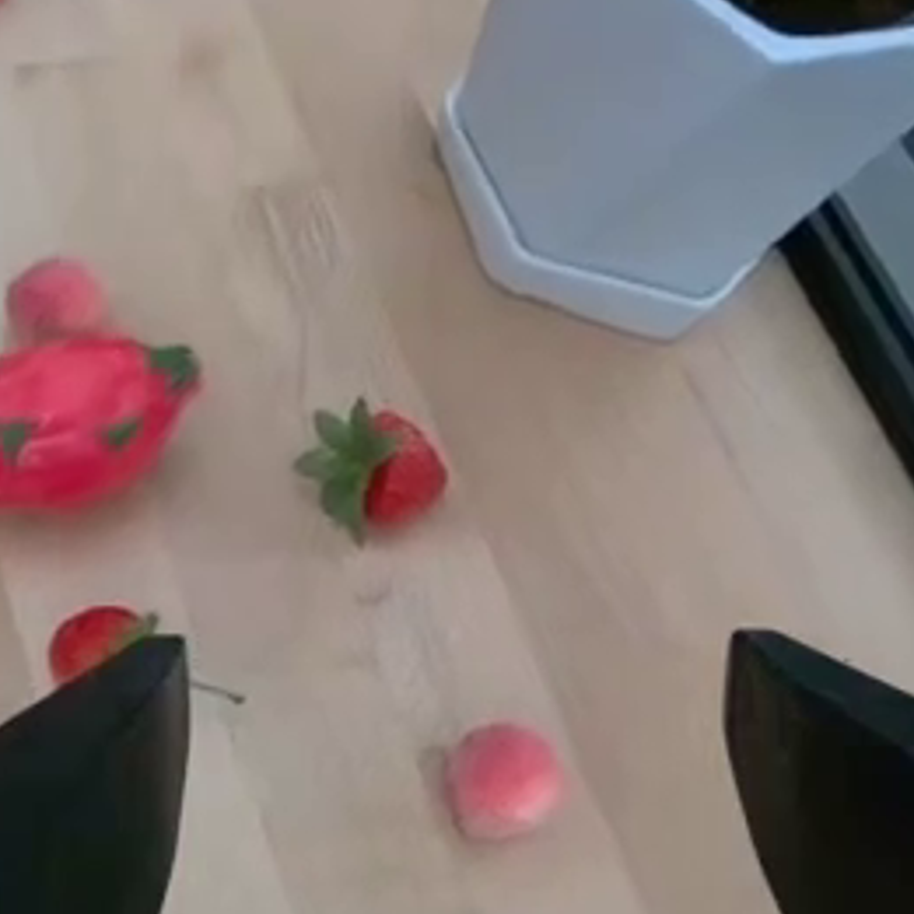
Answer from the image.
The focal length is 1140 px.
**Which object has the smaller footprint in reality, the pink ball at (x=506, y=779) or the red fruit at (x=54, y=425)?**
the pink ball

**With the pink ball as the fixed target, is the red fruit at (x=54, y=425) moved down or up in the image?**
down

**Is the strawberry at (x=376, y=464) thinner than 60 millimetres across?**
yes

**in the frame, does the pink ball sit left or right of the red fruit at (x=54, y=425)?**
right

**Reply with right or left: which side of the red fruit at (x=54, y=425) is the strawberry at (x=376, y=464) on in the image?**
right

